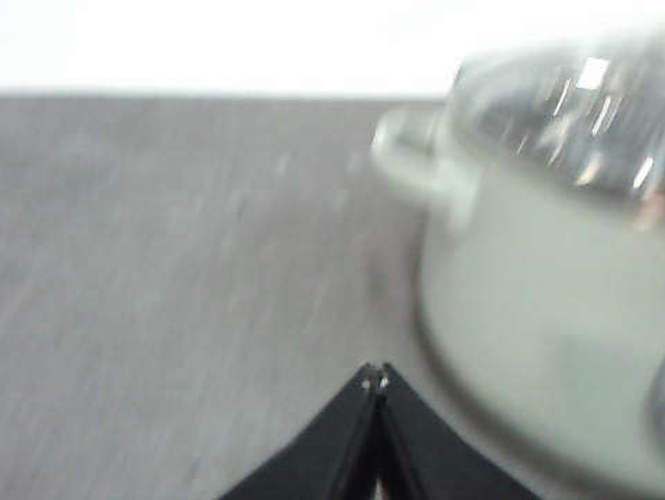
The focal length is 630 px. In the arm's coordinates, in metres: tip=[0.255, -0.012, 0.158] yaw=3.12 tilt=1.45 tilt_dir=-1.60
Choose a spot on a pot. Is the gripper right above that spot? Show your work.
Pot: at (575, 326)
Going straight down, the gripper lands: below the image
Gap right in the image ≈ 0.079 m
Gap up in the image ≈ 0.097 m
Image right, in the arm's axes = (cos(yaw), sin(yaw)) = (cos(3.12), sin(3.12)) = (-1.000, 0.022)
Image up, in the arm's axes = (-sin(yaw), cos(yaw)) = (-0.022, -1.000)
Move = gap right · image right + gap up · image up = 0.079 · (-1.000, 0.022) + 0.097 · (-0.022, -1.000) = (-0.081, -0.095) m
Goal = tip + move = (0.255, -0.012) + (-0.081, -0.095) = (0.174, -0.107) m
Length of the move = √((-0.081)² + (-0.095)²) = 0.125 m
Lined up (within 0.02 m)? 0.125 ≥ 0.02, so no
